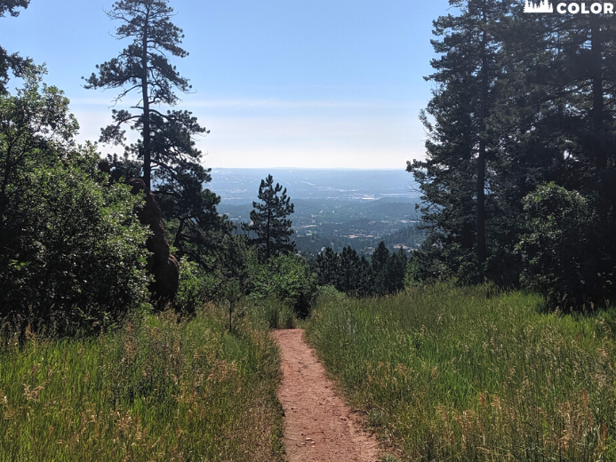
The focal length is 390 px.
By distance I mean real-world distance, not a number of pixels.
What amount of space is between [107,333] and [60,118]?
4.24m

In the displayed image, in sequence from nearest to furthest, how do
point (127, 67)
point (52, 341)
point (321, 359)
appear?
point (52, 341)
point (321, 359)
point (127, 67)

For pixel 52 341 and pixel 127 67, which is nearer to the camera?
pixel 52 341

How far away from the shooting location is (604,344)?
518 centimetres

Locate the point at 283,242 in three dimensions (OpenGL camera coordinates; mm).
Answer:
(-2926, -1363, -46084)

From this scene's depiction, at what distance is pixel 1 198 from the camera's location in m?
6.61

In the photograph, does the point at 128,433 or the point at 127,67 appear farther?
the point at 127,67

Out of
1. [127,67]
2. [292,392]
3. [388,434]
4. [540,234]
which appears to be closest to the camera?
[388,434]

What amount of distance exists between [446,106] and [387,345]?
18.6 m

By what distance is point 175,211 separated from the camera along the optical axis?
20358mm

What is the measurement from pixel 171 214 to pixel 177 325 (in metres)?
13.9

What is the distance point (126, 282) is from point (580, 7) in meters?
14.3

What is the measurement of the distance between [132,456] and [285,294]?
1583 cm

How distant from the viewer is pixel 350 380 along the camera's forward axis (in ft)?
20.9

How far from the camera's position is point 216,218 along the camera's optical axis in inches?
862

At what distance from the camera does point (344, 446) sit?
14.7ft

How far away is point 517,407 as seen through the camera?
342 centimetres

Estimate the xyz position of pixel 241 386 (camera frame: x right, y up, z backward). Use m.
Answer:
(-0.87, -2.05, -5.06)

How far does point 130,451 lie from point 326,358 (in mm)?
5474

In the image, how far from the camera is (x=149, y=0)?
18.0 meters

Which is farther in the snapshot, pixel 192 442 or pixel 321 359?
pixel 321 359

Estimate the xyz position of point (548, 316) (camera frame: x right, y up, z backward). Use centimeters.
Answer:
(459, -165, -739)

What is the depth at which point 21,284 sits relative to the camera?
6.30m
